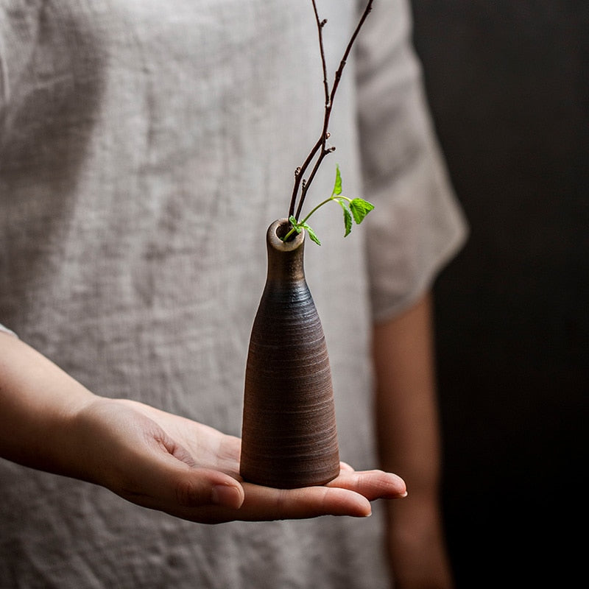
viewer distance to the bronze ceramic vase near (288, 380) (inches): 21
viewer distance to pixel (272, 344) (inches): 21
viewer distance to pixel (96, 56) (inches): 26
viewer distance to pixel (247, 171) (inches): 30
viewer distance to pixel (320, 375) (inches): 22
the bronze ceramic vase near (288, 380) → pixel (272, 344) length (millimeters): 19
